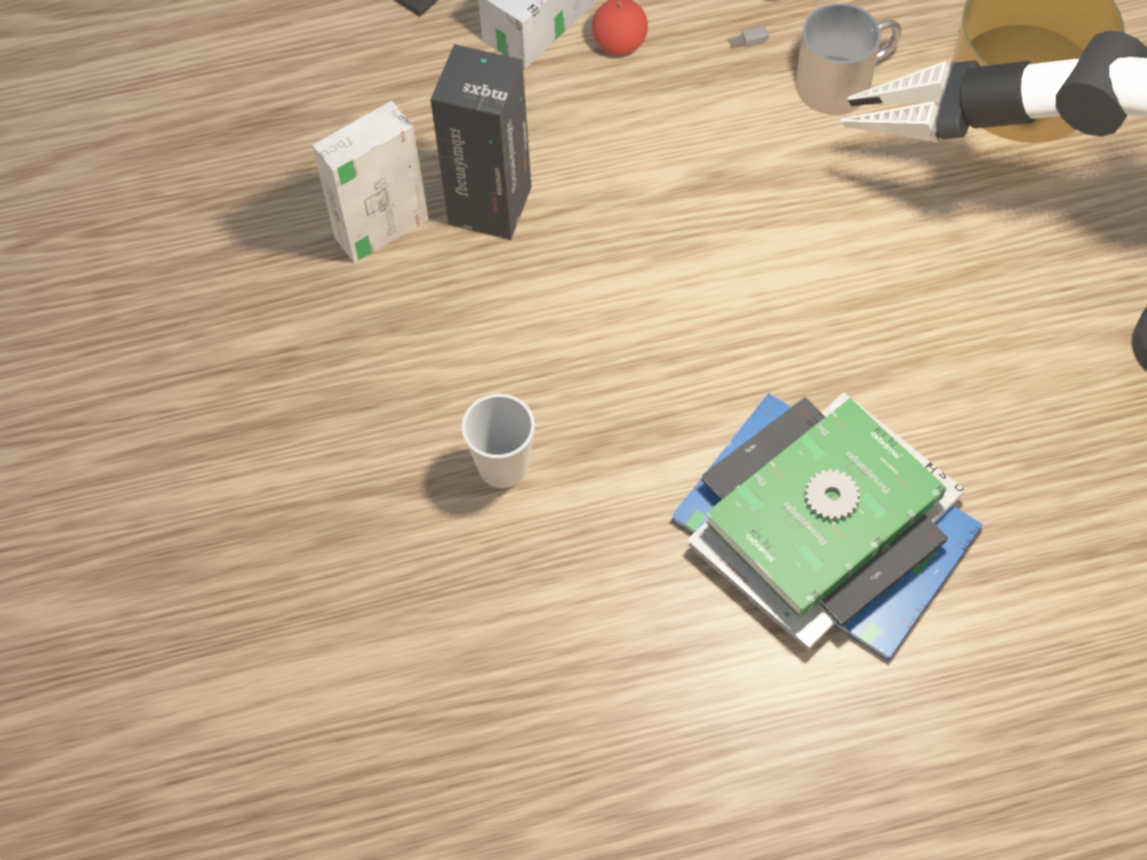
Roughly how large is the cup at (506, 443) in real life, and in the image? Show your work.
Actual size ≈ 8.9 cm
Endpoints: (485, 396), (522, 479)
Apparent size = √((522 − 485)² + (479 − 396)²) = 91 px
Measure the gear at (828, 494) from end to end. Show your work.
Actual size ≈ 5.0 cm
Endpoints: (804, 491), (857, 499)
Apparent size = √((857 − 804)² + (499 − 491)²) = 54 px
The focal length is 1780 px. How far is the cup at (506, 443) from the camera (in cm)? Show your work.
Distance from the camera = focal length × actual size ÷ apparent size = 1780 × 8.9 ÷ 91 = 174.1 cm
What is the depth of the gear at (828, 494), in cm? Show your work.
Distance from the camera = focal length × actual size ÷ apparent size = 1780 × 5.0 ÷ 54 = 164.8 cm
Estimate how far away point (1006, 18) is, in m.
2.00
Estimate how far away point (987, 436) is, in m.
1.76
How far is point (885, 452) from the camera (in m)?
1.70
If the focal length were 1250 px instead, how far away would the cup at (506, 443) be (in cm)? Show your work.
Distance from the camera = focal length × actual size ÷ apparent size = 1250 × 8.9 ÷ 91 = 122.3 cm
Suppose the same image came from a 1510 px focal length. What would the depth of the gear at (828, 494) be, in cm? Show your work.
Distance from the camera = focal length × actual size ÷ apparent size = 1510 × 5.0 ÷ 54 = 139.8 cm
